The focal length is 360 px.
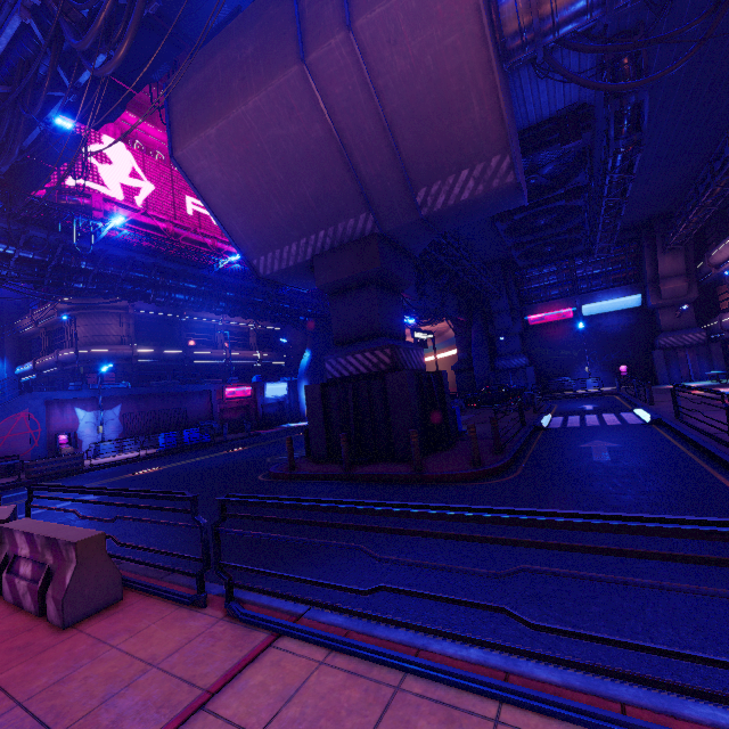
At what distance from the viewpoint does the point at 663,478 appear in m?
7.14

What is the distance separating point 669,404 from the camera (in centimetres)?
1644

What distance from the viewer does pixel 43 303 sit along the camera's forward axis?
3481cm

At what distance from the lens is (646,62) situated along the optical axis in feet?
38.0

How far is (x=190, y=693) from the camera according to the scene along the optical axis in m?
2.87

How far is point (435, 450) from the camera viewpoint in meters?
12.1

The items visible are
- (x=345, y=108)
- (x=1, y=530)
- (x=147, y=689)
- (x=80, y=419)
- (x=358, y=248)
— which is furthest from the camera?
(x=80, y=419)

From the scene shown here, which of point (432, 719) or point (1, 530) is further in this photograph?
point (1, 530)

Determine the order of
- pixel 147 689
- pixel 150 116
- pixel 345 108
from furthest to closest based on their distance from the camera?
pixel 150 116, pixel 345 108, pixel 147 689

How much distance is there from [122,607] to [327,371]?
9.34 meters

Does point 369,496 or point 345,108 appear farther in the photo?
point 345,108

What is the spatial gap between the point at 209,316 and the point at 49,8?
103ft

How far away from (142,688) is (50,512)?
1092 cm

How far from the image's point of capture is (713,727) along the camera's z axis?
213 cm

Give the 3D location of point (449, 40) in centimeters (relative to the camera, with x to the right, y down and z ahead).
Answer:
(195, -745, 838)

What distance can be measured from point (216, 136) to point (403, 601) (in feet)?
43.4

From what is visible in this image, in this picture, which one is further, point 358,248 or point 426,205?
point 358,248

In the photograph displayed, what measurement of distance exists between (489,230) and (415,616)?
88.6ft

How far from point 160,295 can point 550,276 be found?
33281 millimetres

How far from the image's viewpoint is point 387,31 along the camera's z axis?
8.56m

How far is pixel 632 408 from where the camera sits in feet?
56.9

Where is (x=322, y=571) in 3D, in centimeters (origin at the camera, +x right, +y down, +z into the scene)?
(-57, 286, 504)

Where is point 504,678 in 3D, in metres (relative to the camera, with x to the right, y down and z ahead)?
(1.01, 2.28, 2.65)
